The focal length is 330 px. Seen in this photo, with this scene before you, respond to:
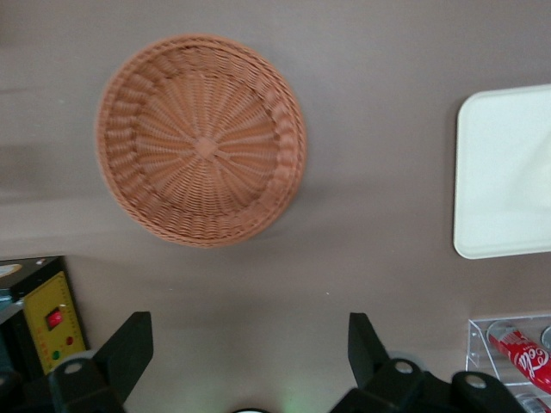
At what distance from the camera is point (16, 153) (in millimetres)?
526

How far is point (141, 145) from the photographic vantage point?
0.508 m

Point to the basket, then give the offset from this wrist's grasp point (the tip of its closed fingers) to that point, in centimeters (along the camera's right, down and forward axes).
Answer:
[202,138], offset (-10.2, -16.3, 34.3)

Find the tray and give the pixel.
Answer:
(504, 172)

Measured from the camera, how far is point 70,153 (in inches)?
20.66

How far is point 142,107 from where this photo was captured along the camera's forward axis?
492mm

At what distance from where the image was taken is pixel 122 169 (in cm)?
49.2

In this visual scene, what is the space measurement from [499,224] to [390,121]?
255mm

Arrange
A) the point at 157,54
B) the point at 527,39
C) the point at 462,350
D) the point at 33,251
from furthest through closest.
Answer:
the point at 462,350 → the point at 33,251 → the point at 527,39 → the point at 157,54

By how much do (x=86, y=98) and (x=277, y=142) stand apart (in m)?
0.298

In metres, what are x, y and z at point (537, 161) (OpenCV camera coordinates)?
(0.408, -0.078, 0.521)

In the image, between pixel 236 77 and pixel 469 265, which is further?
pixel 469 265

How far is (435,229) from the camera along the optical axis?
0.554 m

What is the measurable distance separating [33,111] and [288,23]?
40.9cm

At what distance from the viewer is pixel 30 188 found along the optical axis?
21.29 inches

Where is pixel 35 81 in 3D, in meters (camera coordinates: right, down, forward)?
(-0.363, -0.194, 0.497)

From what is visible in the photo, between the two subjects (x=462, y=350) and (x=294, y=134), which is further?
(x=462, y=350)

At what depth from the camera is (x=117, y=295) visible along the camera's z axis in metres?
0.591

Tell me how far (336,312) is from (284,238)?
6.65 inches
